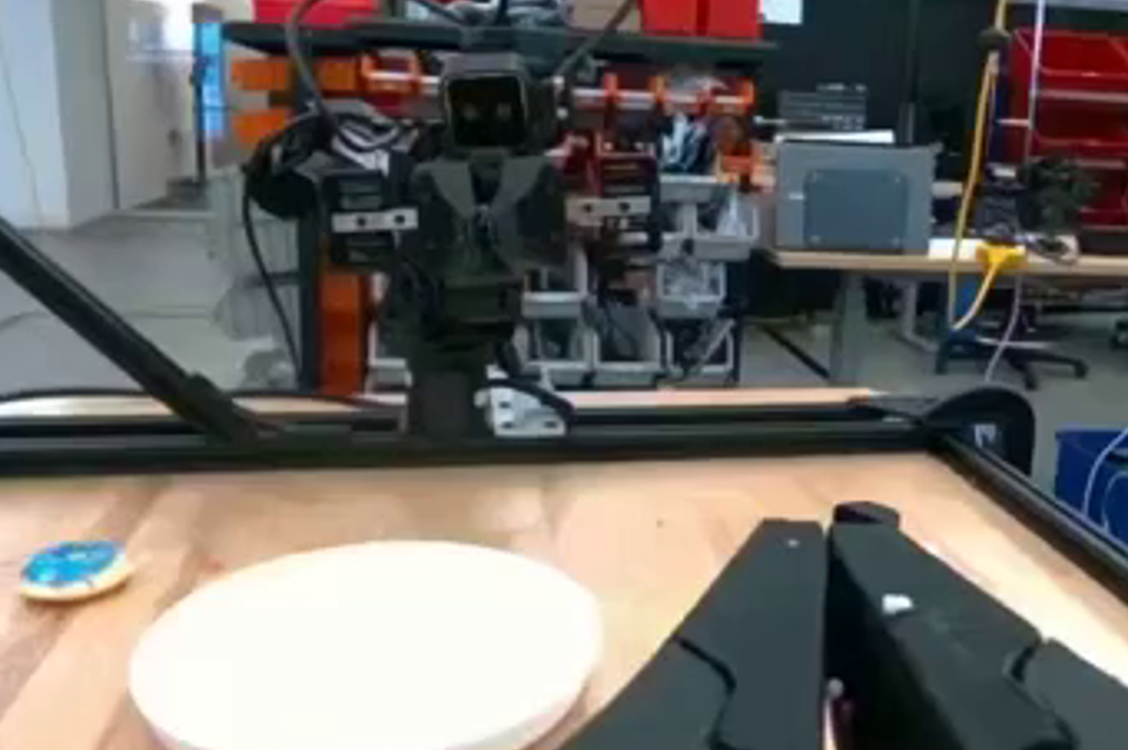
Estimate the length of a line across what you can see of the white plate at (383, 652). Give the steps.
Physical size ~ 19.3 cm
Edges: (134, 652), (598, 652)
Size in the image = 598 - 134 = 464 px
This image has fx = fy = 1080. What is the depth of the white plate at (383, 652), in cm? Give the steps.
Depth = focal length * physical size / size in the image = 1080 * 19.3 / 464 = 44.9 cm
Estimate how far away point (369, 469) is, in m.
0.73
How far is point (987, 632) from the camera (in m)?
0.08
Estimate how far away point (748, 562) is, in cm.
9.0
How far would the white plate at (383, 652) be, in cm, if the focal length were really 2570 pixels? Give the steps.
Depth = focal length * physical size / size in the image = 2570 * 19.3 / 464 = 106.9 cm
